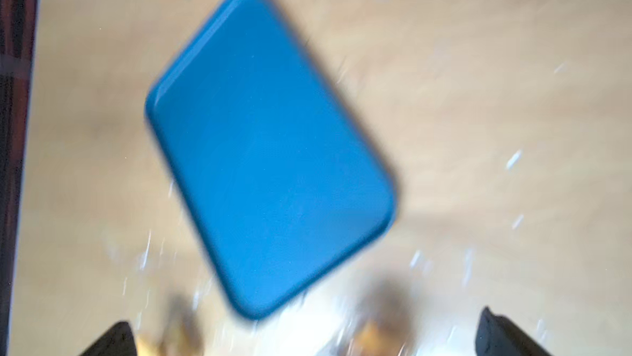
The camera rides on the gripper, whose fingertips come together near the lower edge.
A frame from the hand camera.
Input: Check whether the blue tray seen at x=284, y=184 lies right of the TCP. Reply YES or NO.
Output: NO
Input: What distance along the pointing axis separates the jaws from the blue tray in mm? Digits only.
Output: 253
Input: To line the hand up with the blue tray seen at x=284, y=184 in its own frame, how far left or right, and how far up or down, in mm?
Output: left 22, then down 125
